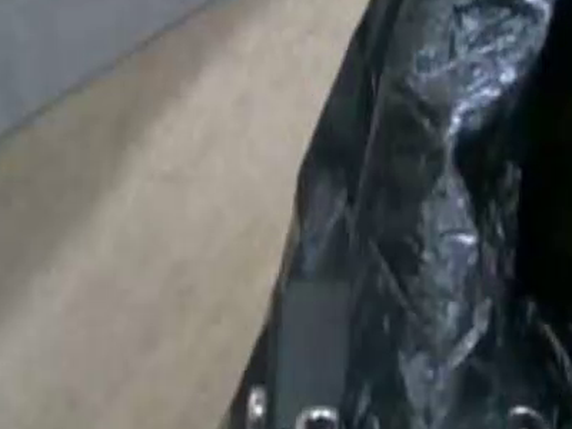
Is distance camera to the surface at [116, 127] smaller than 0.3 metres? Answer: nope
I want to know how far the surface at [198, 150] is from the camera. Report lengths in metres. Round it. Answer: 0.61
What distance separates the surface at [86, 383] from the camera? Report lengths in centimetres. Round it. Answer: 49
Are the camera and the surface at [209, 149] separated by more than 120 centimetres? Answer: nope
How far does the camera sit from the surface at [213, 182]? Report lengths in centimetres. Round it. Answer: 60
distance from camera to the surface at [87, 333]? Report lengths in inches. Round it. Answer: 20
